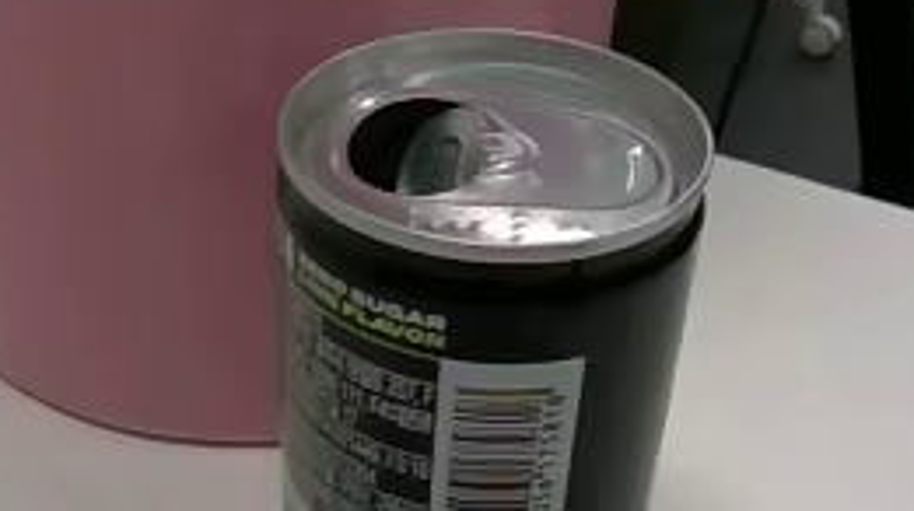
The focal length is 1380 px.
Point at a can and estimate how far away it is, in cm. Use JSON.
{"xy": [485, 295], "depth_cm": 14.8}
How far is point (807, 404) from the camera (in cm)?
28.0
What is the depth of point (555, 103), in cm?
17.5
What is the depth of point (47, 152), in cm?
23.5
